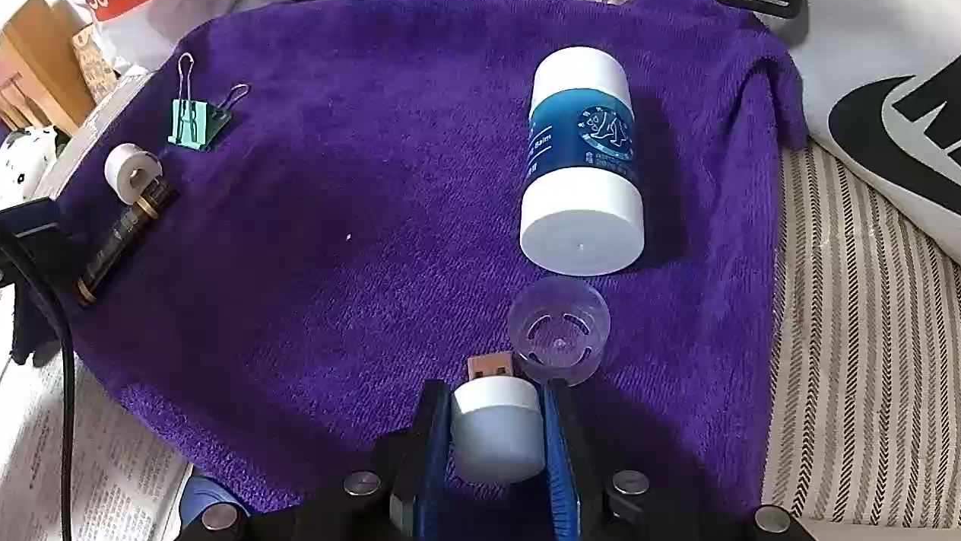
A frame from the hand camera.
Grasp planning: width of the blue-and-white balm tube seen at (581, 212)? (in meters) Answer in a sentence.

Edge to edge, the blue-and-white balm tube seen at (581, 212) spans 0.032 m.

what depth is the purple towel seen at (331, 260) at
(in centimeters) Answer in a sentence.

The purple towel seen at (331, 260) lies at roughly 16.2 cm from the camera.

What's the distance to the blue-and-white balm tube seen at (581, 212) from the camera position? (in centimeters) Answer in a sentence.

The camera is separated from the blue-and-white balm tube seen at (581, 212) by 11.8 cm.

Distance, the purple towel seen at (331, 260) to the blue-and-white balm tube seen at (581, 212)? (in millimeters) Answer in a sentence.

As the crow flies, the purple towel seen at (331, 260) to the blue-and-white balm tube seen at (581, 212) is 93 mm.

